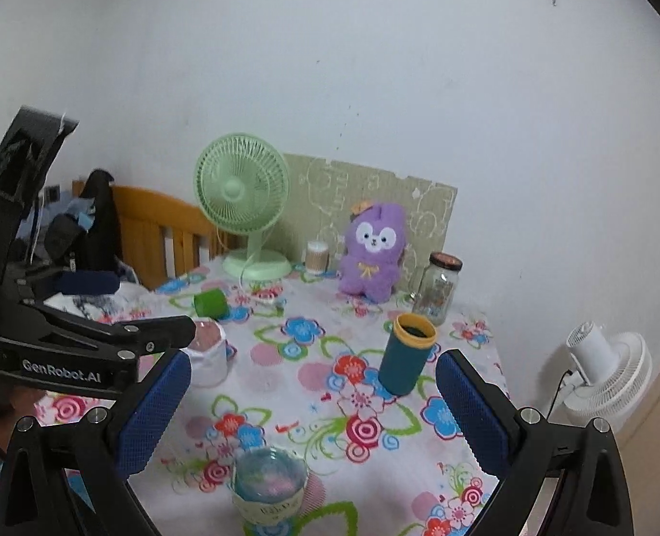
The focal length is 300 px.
range to the teal cup at (406, 355):
37.8 centimeters
proximity winner point (462, 104) vs point (239, 355):
point (239, 355)
point (428, 212) distance to camera:
69.2 centimeters
camera range to point (124, 333):
11.4 centimeters
depth at point (190, 65):
70.7 centimeters
point (563, 342) depth from viewpoint:
67.0 centimeters
est. distance point (428, 212) to the teal cup at (406, 355):
42.6 centimeters
d(point (563, 342), point (239, 355)):
88.4 centimeters
